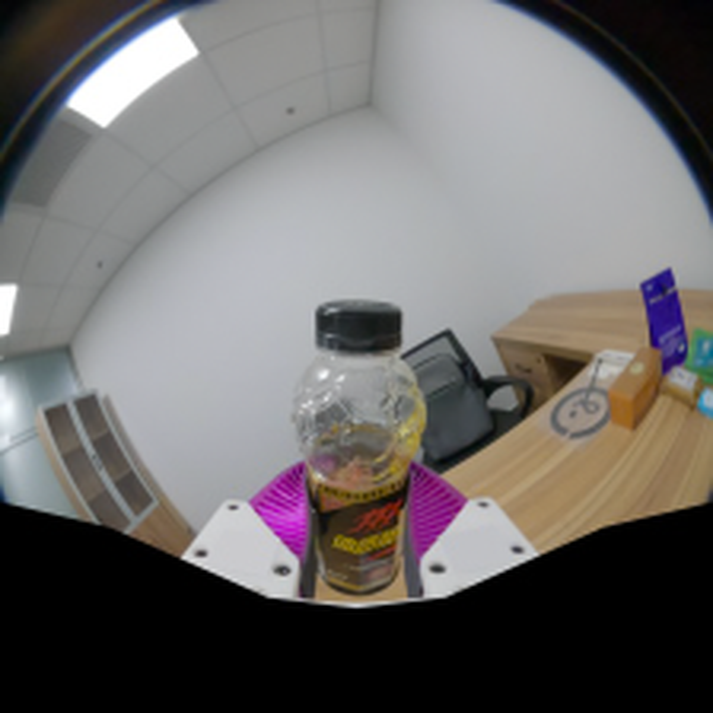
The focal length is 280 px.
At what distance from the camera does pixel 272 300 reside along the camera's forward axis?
1.66 m

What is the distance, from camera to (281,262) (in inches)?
64.31

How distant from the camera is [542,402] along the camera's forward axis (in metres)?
1.01

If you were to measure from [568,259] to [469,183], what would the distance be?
751 mm

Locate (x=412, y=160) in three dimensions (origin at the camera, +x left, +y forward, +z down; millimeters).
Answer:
(-373, 1551, -1344)

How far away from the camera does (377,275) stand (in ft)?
5.39

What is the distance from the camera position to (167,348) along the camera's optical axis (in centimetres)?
169.3

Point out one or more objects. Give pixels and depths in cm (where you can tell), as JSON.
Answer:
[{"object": "black screw cap", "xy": [358, 326], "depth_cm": 9.3}, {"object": "bright rectangular light panel", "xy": [135, 68]}]

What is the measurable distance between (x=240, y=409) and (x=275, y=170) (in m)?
1.67

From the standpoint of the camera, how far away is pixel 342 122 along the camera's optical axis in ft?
4.95

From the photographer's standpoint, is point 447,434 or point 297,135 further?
point 297,135

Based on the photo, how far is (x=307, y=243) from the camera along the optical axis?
1.62 m

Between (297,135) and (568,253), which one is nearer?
(568,253)

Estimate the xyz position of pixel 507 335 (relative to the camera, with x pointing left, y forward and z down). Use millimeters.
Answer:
(-684, 1143, -88)

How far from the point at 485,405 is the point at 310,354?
105.6 centimetres

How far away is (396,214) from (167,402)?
212.2cm

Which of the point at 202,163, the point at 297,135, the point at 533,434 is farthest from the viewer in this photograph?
the point at 297,135

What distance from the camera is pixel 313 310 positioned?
1.67 m
